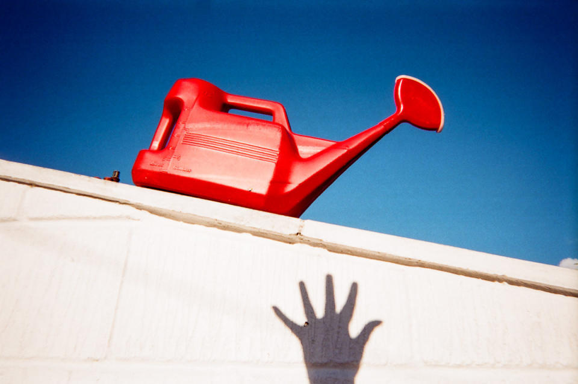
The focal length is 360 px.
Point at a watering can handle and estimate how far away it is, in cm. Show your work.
Pixel: (259, 108)
Edges: (225, 96), (286, 117)
Apparent size = sqrt((286 - 225)^2 + (117 - 96)^2) = 65 px
Real size: about 13.6 cm
Depth = focal length * real size / apparent size = 360 * 13.6 / 65 = 75.3 cm
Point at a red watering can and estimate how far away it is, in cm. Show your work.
Pixel: (260, 148)
Edges: (135, 163), (441, 129)
Apparent size = sqrt((441 - 135)^2 + (163 - 129)^2) = 308 px
Real size: about 55.4 cm
Depth = focal length * real size / apparent size = 360 * 55.4 / 308 = 64.8 cm
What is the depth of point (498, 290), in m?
0.56
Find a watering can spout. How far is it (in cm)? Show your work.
Pixel: (354, 146)
Edges: (298, 186), (434, 92)
Apparent size = sqrt((434 - 298)^2 + (186 - 92)^2) = 165 px
Real size: about 31.1 cm
Depth = focal length * real size / apparent size = 360 * 31.1 / 165 = 67.9 cm
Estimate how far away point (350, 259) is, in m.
0.55
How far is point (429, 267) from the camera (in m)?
0.56
